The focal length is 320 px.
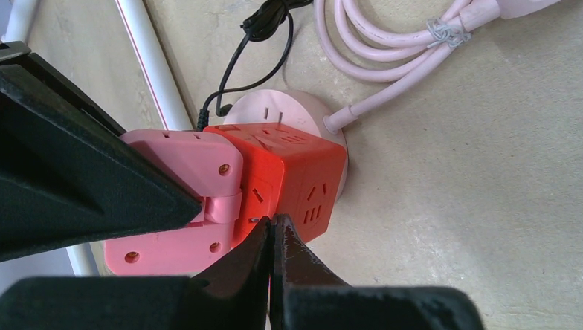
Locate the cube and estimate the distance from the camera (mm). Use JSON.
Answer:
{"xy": [302, 173], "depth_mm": 153}

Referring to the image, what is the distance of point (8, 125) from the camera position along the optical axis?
0.091m

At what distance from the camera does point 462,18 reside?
15.8 cm

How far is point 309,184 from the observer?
16.2 centimetres

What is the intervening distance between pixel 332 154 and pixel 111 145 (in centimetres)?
10.5

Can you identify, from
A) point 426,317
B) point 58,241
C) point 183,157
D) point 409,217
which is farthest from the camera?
point 409,217

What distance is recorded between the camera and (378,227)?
21.3 cm

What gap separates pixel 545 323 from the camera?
0.163 m

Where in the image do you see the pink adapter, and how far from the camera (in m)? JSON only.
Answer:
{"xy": [185, 161], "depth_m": 0.133}

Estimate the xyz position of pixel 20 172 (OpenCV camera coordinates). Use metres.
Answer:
(-0.083, 0.002, 0.097)

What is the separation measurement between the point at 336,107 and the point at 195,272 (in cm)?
13.7

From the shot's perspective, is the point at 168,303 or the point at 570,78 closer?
the point at 168,303

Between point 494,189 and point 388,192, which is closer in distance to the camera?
point 494,189

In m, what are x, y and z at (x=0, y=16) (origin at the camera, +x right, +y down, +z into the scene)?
(-0.559, -0.285, 0.616)

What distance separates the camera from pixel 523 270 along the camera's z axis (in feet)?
0.544

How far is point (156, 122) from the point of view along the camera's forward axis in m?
0.358

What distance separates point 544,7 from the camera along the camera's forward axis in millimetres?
138

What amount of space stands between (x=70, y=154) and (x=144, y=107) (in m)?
0.291

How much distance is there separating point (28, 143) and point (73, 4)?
46.9 centimetres
